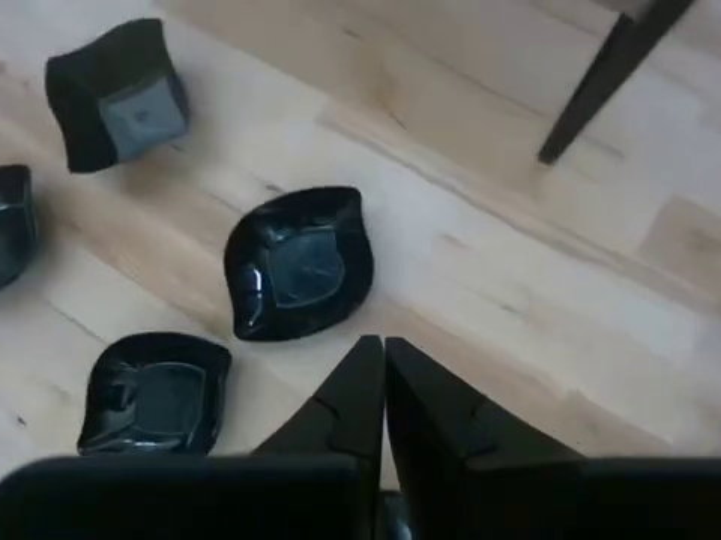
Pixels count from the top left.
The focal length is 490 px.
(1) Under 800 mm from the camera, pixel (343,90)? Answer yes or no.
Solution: yes
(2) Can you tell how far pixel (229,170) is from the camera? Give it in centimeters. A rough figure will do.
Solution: 33 cm.
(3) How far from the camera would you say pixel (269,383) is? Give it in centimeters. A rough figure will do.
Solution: It's roughly 31 cm from the lens.
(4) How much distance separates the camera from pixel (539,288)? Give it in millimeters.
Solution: 301 mm from the camera.
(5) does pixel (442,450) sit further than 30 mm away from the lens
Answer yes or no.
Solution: yes
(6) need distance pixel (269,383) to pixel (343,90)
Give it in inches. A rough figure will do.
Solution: They're about 8 in apart.
